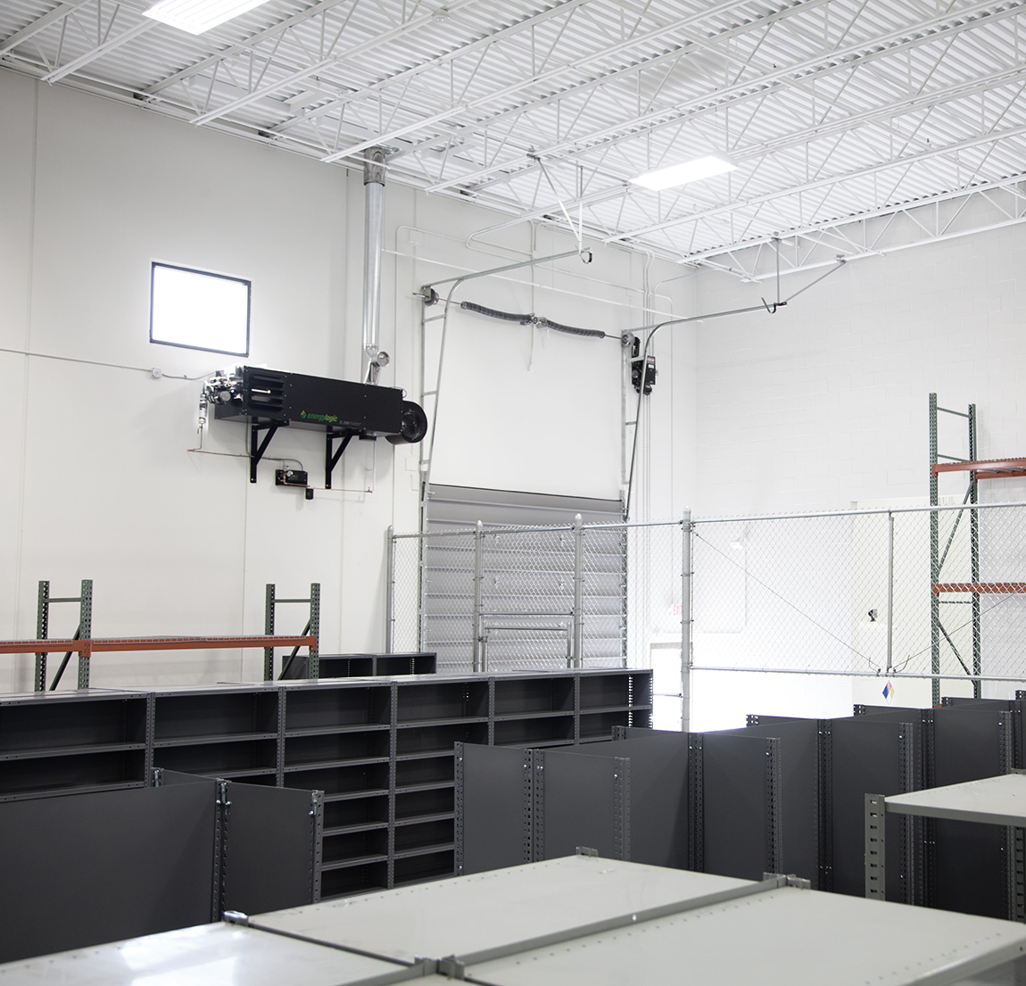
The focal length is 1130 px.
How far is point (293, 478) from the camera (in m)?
9.95
